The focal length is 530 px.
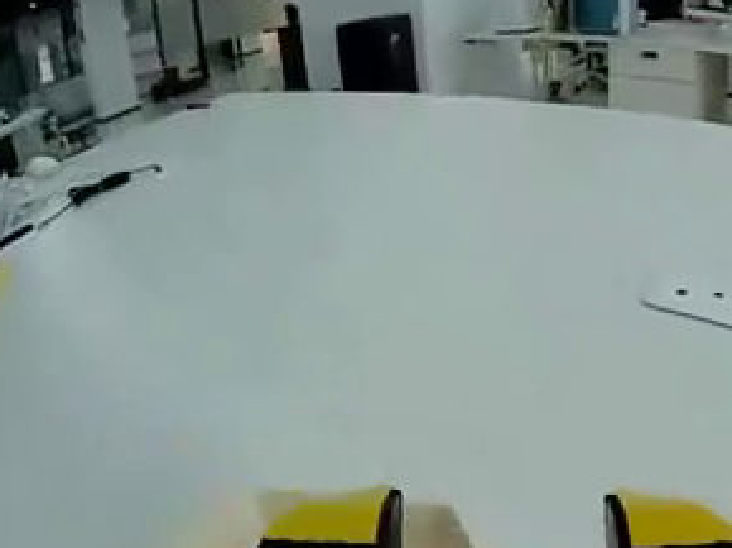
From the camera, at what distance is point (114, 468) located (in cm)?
34.8

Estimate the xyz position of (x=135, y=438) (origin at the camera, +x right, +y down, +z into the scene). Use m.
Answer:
(-0.184, 0.123, 0.373)

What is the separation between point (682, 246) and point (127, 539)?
536mm

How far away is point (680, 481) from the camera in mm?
247

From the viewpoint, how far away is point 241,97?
5.756ft

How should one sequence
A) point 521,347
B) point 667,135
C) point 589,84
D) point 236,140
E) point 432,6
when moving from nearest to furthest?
point 521,347, point 667,135, point 236,140, point 432,6, point 589,84

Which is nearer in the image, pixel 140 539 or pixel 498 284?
pixel 140 539

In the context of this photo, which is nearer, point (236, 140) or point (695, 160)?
point (695, 160)

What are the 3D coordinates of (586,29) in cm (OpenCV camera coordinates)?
(96.5, -114.4, 212.3)

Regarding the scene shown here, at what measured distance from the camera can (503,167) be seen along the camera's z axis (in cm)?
72.1

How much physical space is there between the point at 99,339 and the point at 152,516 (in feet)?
0.843

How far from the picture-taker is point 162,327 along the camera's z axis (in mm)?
507

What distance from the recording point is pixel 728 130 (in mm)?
750

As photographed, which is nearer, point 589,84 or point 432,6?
point 432,6

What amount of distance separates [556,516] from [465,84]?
119.32 inches

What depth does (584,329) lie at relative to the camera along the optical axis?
0.386 meters

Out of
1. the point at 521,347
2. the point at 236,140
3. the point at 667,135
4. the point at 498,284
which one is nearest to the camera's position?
the point at 521,347

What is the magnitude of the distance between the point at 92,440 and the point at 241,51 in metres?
7.429

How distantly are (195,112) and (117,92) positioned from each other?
6324 mm

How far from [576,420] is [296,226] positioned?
1.431 feet

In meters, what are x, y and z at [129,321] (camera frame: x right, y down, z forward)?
(-0.253, 0.050, 0.526)

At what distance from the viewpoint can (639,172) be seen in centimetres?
63.1

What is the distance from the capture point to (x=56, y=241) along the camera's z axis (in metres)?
0.810
